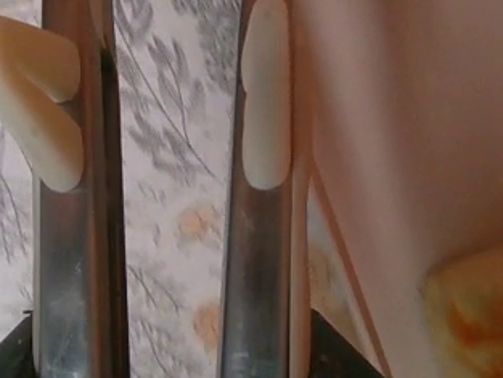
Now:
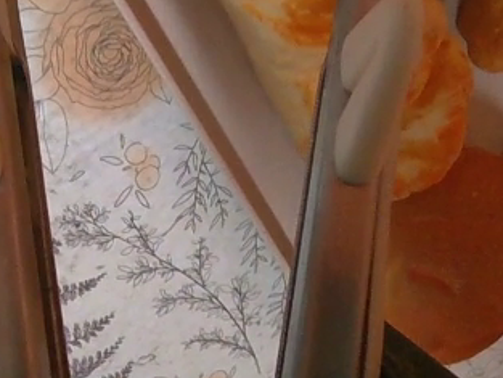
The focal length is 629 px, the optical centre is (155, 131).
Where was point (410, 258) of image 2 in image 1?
out of view
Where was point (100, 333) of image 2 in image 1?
out of view
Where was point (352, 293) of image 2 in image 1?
on the gripper
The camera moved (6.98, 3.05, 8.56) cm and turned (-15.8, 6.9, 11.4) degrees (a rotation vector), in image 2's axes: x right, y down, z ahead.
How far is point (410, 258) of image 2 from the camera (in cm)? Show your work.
In image 1: out of view, so can't triangulate
Depth by eye ≈ 21.7 cm
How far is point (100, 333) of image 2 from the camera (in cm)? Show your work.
In image 1: out of view, so can't triangulate
Depth by eye ≈ 23.7 cm
